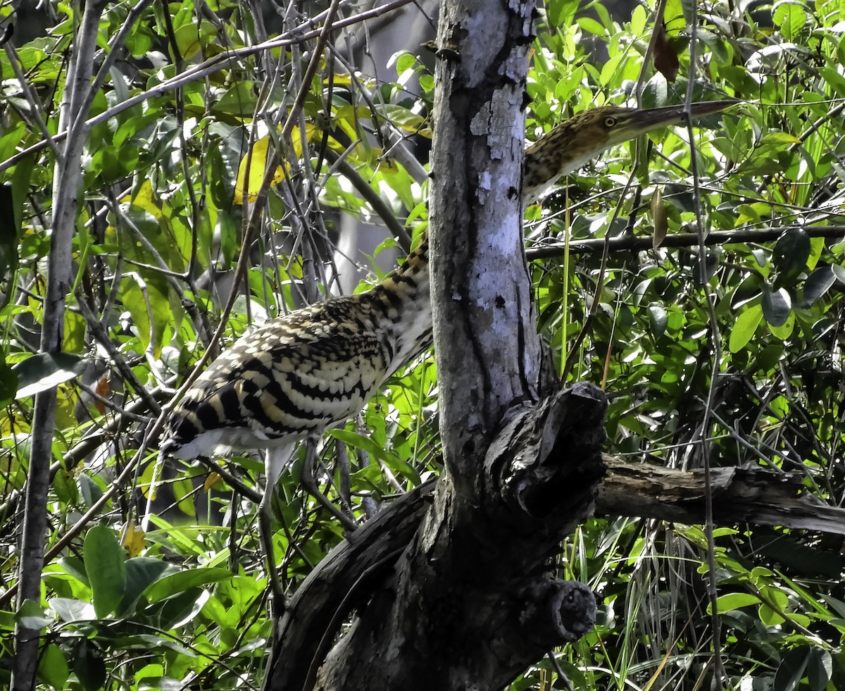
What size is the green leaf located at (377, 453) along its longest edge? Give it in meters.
0.09 meters
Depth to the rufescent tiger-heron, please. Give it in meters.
1.35 meters
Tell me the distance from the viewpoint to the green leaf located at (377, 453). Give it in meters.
1.12 meters
